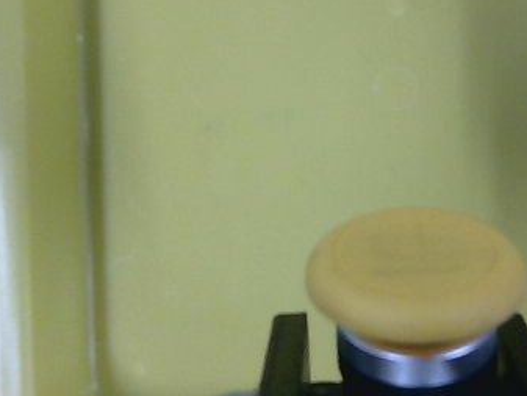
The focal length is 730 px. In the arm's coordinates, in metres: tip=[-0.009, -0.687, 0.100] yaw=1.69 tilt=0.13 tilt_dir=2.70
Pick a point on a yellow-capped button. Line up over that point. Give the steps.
Yellow-capped button: at (412, 279)
Going straight down, the gripper lands at: (359, 258)
Offset right in the image ≈ 0.000 m
Offset up in the image ≈ 0.024 m (as if seen from straight overhead; perspective puts the point's pixel below the landing spot)
Image right, in the arm's axes = (cos(yaw), sin(yaw)) = (cos(1.69), sin(1.69)) = (-0.119, 0.993)
Image up, in the arm's axes = (-sin(yaw), cos(yaw)) = (-0.993, -0.119)
Move = offset right × image right + offset up × image up = 0.000 × (-0.119, 0.993) + 0.024 × (-0.993, -0.119) = (-0.024, -0.003) m
Goal = tip + move = (-0.009, -0.687) + (-0.024, -0.003) = (-0.033, -0.690) m
Distance to move = √((-0.024)² + (-0.003)²) = 0.024 m
Lined up before moving (within 0.02 m)? 0.024 ≥ 0.02, so no
